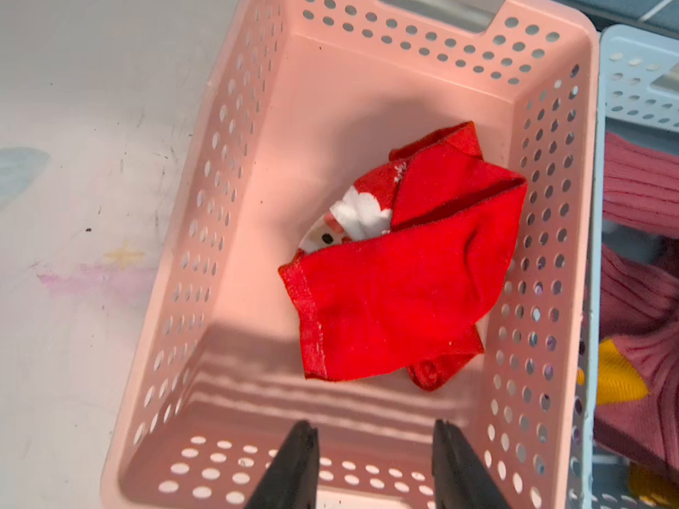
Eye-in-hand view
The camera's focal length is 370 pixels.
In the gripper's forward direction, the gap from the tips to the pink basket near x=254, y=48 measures 0.178 metres.
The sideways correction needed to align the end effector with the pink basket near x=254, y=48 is 0.074 metres left.
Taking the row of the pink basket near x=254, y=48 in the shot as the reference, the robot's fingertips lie below it.
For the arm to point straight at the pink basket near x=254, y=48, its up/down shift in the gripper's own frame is 0.069 metres up.
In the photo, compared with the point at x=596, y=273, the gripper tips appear lower.
